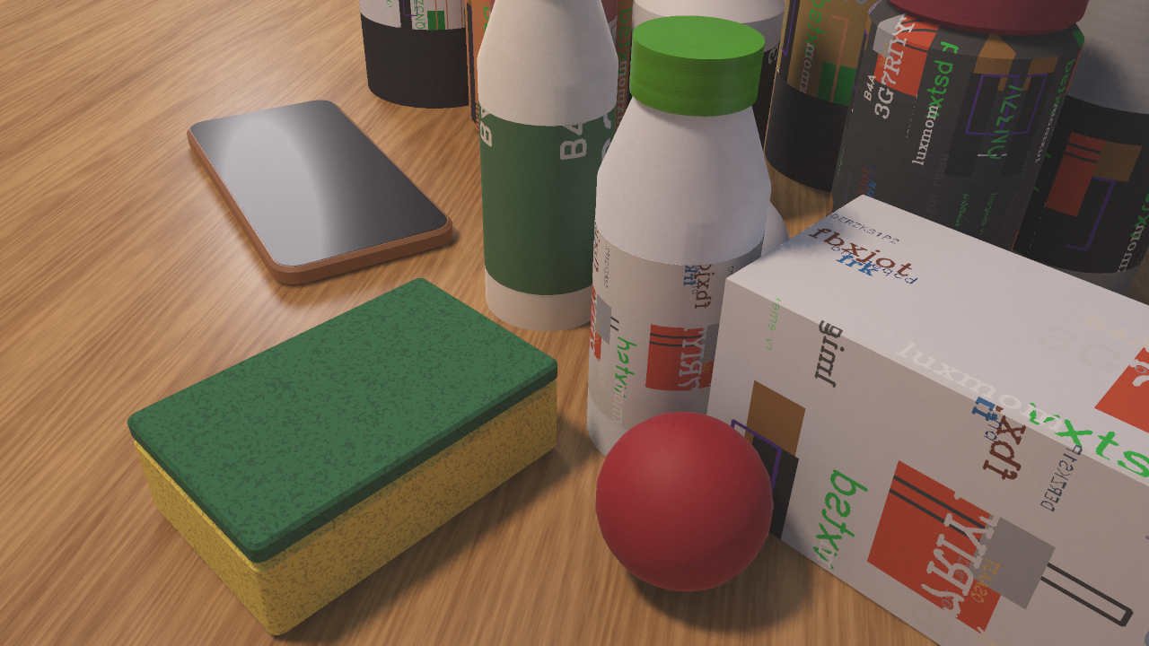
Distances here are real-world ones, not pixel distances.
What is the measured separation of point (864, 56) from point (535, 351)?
0.134 meters

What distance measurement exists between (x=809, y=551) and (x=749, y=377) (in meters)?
0.049

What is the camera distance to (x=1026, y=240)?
0.335 meters

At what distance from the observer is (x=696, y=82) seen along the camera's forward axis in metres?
0.203

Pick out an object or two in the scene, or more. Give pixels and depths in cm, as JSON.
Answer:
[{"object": "ball", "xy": [684, 501], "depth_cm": 20.5}, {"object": "bottle", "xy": [673, 219], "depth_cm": 21.5}]

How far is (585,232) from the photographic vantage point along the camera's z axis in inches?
11.81

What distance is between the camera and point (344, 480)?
21.4 cm

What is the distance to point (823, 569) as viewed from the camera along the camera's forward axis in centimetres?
23.7

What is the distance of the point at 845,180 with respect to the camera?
0.981ft

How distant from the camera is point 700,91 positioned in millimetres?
204

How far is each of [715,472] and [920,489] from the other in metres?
0.045

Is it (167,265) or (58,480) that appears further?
(167,265)

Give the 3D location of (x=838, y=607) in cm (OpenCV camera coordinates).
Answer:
(6.5, 7.0, 22.7)

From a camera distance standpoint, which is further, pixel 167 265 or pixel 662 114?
pixel 167 265

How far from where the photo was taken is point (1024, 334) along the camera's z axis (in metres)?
0.203

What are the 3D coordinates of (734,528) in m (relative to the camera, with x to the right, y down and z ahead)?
(0.036, 0.046, 0.207)

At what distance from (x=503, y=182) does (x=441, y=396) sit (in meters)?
0.081

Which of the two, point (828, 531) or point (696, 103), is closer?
point (696, 103)
